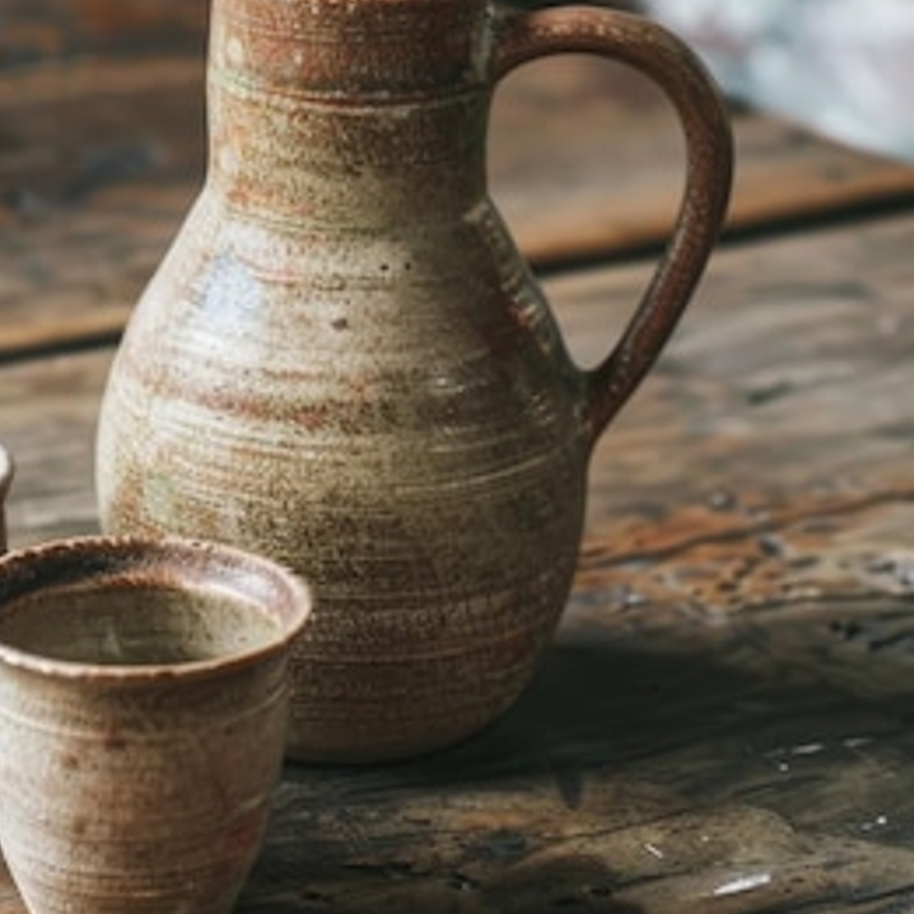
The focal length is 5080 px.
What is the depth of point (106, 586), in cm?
125.8
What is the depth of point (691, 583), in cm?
144.4
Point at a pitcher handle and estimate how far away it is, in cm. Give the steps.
Position in the image: (698, 169)
Opposite edges: (618, 12), (632, 393)
Apparent size = sqrt((632 - 618)**2 + (393 - 12)**2) = 381 px
Physical size ~ 10.2 cm
Distance from the camera = focal length * physical size / apparent size = 5080 * 10.2 / 381 = 136.0 cm
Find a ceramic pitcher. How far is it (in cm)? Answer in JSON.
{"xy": [379, 327], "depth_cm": 129.6}
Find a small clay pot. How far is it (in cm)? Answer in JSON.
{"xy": [131, 730], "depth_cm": 119.4}
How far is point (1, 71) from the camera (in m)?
2.00
